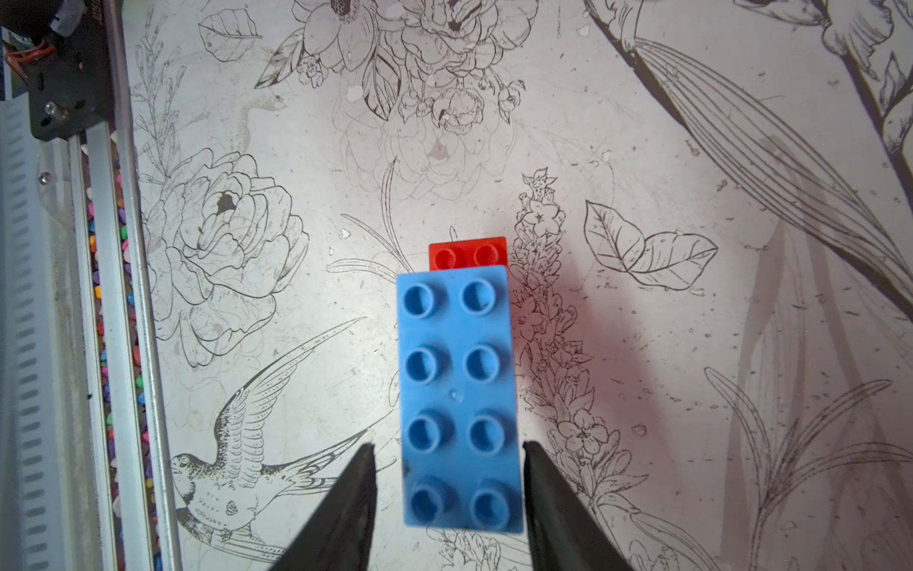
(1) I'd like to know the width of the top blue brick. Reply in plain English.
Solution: A gripper closing on the top blue brick needs an opening of about 3.1 centimetres.
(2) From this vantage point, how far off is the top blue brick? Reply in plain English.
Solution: The z-distance from the camera to the top blue brick is 8.6 centimetres.
